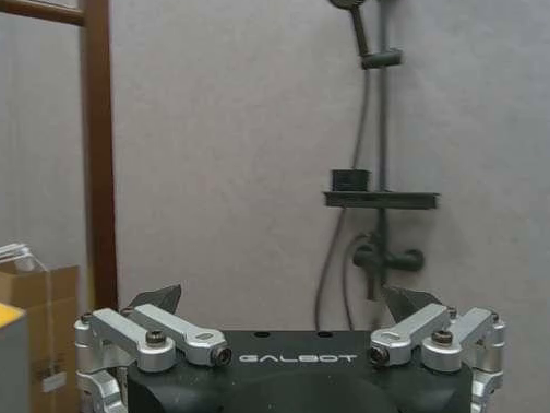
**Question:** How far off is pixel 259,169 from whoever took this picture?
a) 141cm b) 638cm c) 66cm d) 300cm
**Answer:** a

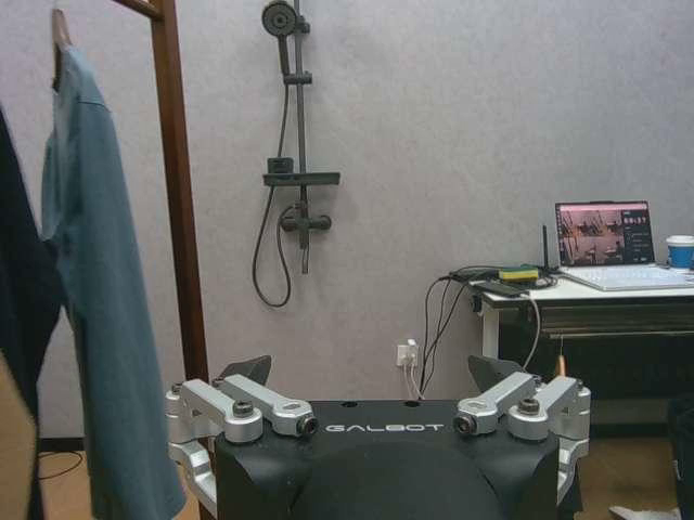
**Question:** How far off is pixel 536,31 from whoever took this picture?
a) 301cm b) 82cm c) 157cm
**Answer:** c

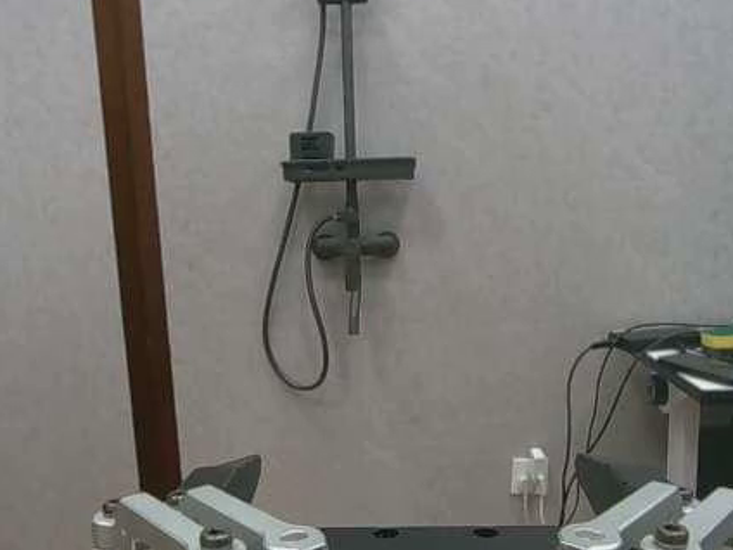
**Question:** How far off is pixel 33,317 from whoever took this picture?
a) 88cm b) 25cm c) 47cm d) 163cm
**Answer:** d

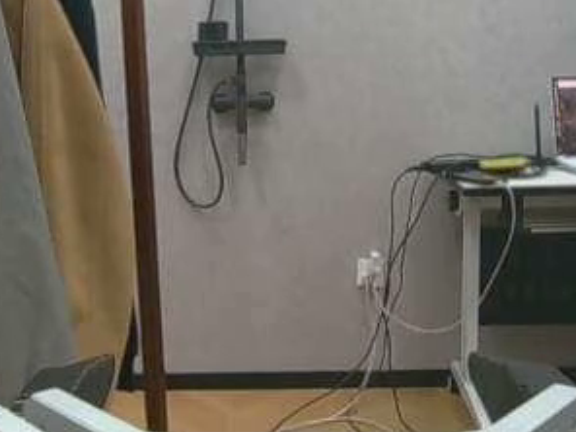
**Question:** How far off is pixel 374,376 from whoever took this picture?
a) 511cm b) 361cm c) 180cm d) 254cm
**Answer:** d

